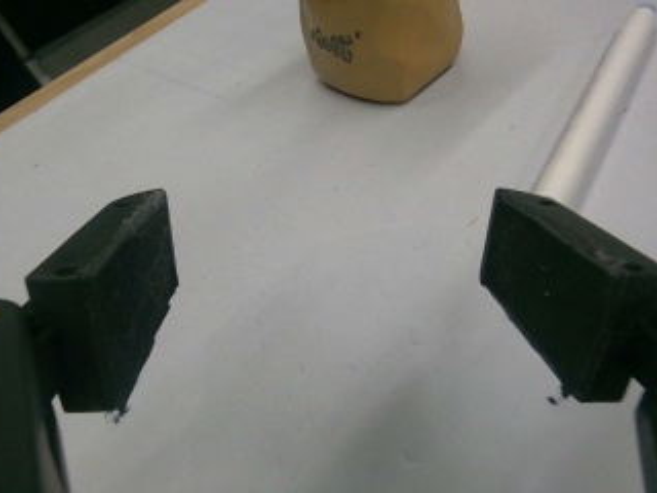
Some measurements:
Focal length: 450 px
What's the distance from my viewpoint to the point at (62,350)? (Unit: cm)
7.2
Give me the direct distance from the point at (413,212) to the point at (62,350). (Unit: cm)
14.2
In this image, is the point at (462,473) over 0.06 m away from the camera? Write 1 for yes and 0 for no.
1
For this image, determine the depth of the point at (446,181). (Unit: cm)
19.2
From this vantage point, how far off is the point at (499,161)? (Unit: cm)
19.4
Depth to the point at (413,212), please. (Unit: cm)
18.5
